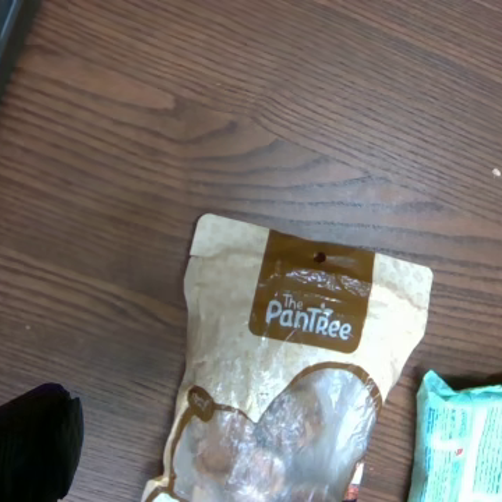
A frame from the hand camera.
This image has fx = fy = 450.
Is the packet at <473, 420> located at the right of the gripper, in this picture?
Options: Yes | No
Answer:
Yes
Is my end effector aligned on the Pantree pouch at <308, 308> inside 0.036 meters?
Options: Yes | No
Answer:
No
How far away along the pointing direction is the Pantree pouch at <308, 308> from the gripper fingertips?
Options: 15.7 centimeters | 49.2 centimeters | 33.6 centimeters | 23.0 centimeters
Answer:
15.7 centimeters
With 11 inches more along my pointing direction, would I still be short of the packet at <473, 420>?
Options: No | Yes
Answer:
No
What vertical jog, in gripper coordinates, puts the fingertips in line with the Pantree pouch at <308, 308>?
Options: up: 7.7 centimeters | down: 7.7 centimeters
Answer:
down: 7.7 centimeters
